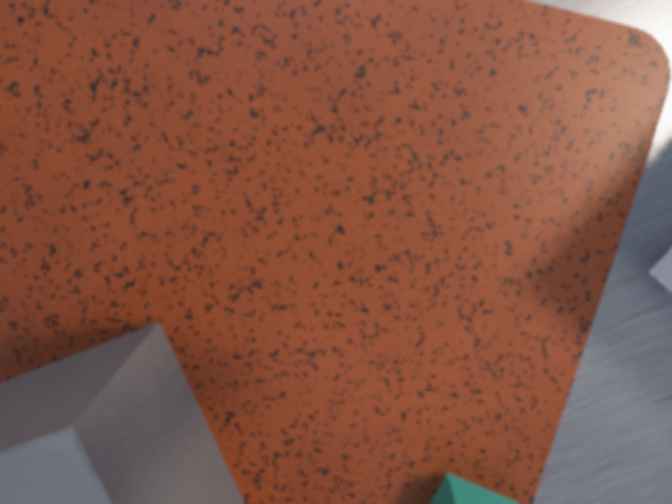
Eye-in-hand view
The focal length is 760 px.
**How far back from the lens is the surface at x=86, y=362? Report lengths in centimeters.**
It's 20.0 centimeters away.

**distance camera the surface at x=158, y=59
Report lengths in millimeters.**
I'd estimate 203 millimeters.

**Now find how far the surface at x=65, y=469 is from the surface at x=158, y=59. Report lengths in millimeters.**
That's roughly 110 millimeters.

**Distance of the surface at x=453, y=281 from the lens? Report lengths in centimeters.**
Its depth is about 21.4 centimeters.

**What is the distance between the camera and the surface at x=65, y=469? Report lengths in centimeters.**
14.7 centimeters or so.

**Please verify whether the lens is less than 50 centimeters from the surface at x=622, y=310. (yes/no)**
Yes.

